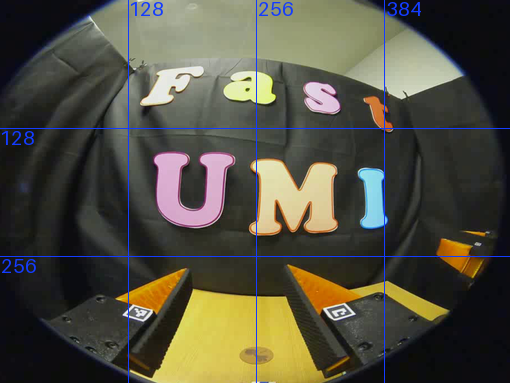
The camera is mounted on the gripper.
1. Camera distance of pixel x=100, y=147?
22.2 in.
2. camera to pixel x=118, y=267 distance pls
21.5 in.
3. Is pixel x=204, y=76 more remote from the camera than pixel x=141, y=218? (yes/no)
Yes.
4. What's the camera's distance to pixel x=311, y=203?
25.6 in.
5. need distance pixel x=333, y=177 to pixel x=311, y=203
6.2 in.
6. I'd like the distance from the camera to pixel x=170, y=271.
23.6 in.
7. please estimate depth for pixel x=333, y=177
26.4 in.
